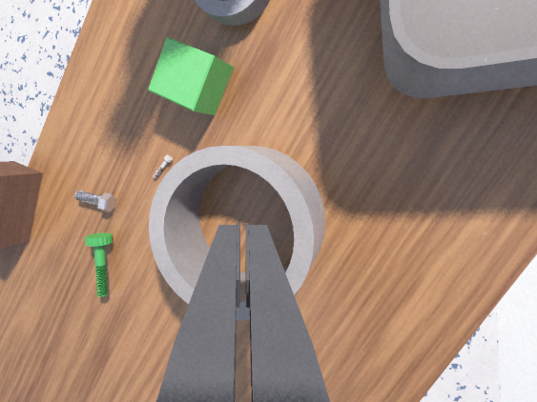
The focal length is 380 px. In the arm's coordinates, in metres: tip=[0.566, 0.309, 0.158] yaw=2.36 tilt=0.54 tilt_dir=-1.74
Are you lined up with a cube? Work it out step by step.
Cube: pixel (190, 77)
Spot straight below the gripper: (279, 210)
Error right in the image: about -0.046 m
Error up in the image: about 0.081 m
Image right, in the arm's axes = (cos(yaw), sin(yaw)) = (cos(2.36), sin(2.36)) = (-0.710, 0.704)
Image up, in the arm's axes = (-sin(yaw), cos(yaw)) = (-0.704, -0.710)
Move = error right * image right + error up * image up = -0.046 * (-0.710, 0.704) + 0.081 * (-0.704, -0.710) = (-0.024, -0.090) m
Target = tip + move = (0.566, 0.309) + (-0.024, -0.090) = (0.542, 0.219) m
Distance to move = sqrt((-0.024)^2 + (-0.090)^2) = 0.093 m
Lined up (within 0.02 m)? 0.093 >= 0.02, so no
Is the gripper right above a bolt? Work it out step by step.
Bolt: pixel (163, 165)
Spot straight below the gripper: (279, 210)
Error right in the image: about -0.082 m
Error up in the image: about 0.029 m
Image right, in the arm's axes = (cos(yaw), sin(yaw)) = (cos(2.36), sin(2.36)) = (-0.710, 0.704)
Image up, in the arm's axes = (-sin(yaw), cos(yaw)) = (-0.704, -0.710)
Move = error right * image right + error up * image up = -0.082 * (-0.710, 0.704) + 0.029 * (-0.704, -0.710) = (0.038, -0.078) m
Target = tip + move = (0.566, 0.309) + (0.038, -0.078) = (0.604, 0.231) m
Distance to move = sqrt(0.038^2 + (-0.078)^2) = 0.087 m
Lined up (within 0.02 m)? 0.087 >= 0.02, so no
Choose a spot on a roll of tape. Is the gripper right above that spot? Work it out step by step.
Roll of tape: pixel (183, 211)
Spot straight below the gripper: (279, 210)
Error right in the image: about -0.056 m
Error up in the image: about 0.000 m
Image right, in the arm's axes = (cos(yaw), sin(yaw)) = (cos(2.36), sin(2.36)) = (-0.710, 0.704)
Image up, in the arm's axes = (-sin(yaw), cos(yaw)) = (-0.704, -0.710)
Move = error right * image right + error up * image up = -0.056 * (-0.710, 0.704) + 0.000 * (-0.704, -0.710) = (0.040, -0.039) m
Target = tip + move = (0.566, 0.309) + (0.040, -0.039) = (0.606, 0.270) m
Distance to move = sqrt(0.040^2 + (-0.039)^2) = 0.056 m
Lined up (within 0.02 m)? 0.056 >= 0.02, so no
